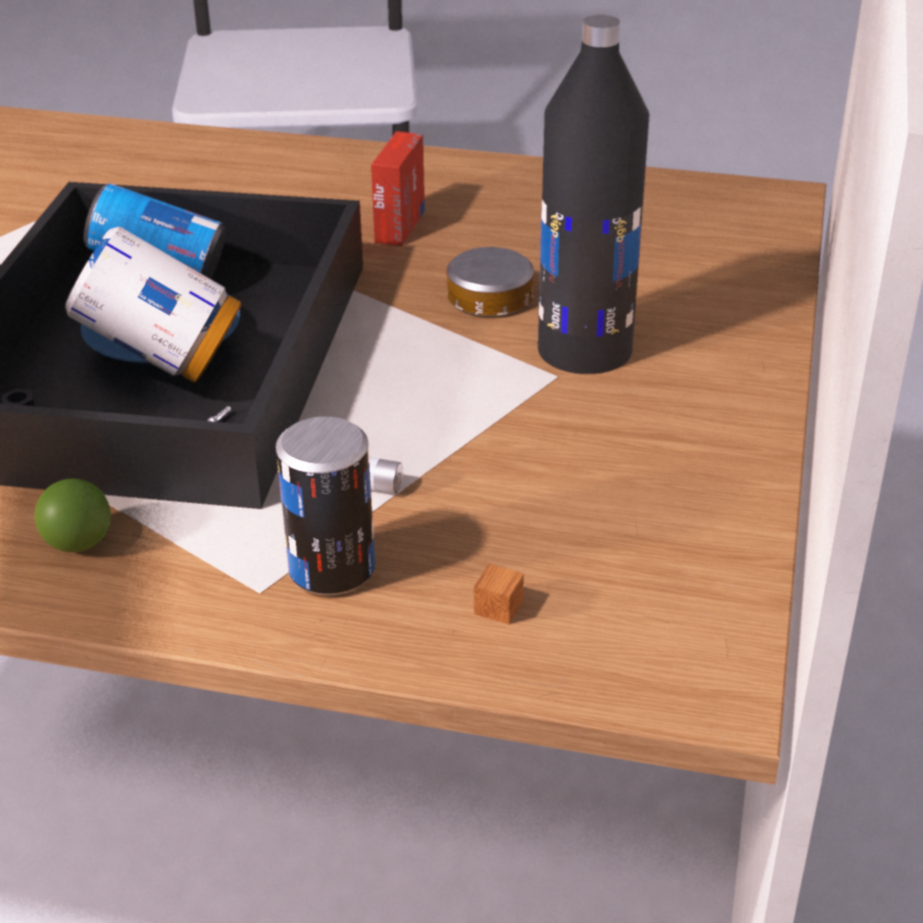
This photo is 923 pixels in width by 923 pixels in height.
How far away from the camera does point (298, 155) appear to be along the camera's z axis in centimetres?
173.5

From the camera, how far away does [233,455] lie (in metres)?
1.173

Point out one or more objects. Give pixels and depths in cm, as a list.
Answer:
- box [398, 188]: 151.7 cm
- can [157, 227]: 142.2 cm

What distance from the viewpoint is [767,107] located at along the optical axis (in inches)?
149.76

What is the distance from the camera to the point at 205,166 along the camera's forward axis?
1713 millimetres

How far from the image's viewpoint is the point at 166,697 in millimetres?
2142

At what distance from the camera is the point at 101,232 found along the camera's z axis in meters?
1.423

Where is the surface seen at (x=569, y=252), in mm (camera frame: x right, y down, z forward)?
(93, -180, 1291)

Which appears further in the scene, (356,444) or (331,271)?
(331,271)

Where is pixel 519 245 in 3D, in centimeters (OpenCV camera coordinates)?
(6.0, -22.4, 155.6)

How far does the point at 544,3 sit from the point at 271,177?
2960mm

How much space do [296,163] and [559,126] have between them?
0.558 m

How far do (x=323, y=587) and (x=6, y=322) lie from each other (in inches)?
18.40

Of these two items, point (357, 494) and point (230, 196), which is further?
point (230, 196)

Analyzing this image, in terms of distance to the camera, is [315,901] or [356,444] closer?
[356,444]

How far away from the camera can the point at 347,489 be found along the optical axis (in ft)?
3.479

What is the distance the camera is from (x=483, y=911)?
1.844m

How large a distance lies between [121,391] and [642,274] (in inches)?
20.85
